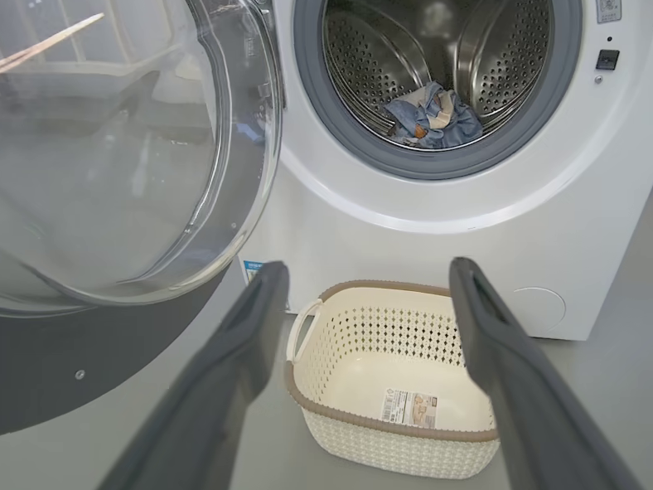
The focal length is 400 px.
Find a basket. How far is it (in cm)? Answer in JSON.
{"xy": [394, 403], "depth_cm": 55.4}
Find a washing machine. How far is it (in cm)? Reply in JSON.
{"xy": [511, 200], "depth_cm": 52.5}
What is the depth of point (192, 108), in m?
0.330
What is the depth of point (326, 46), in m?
0.477
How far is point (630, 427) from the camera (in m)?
0.515
